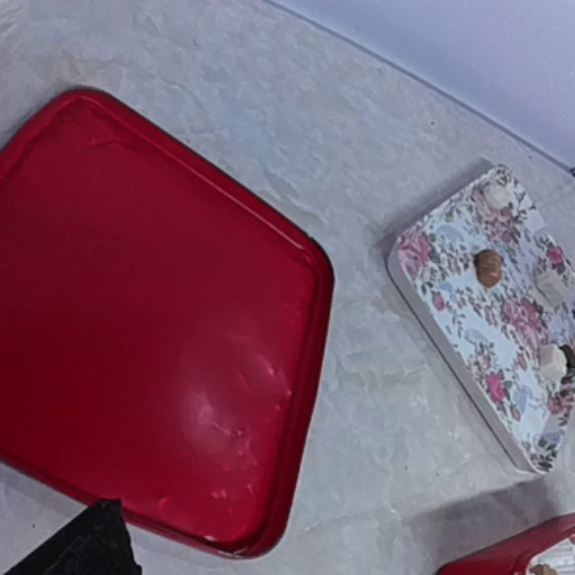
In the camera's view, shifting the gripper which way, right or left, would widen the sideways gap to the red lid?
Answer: right
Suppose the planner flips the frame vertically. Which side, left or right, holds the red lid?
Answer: left
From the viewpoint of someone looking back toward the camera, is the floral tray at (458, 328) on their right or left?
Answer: left
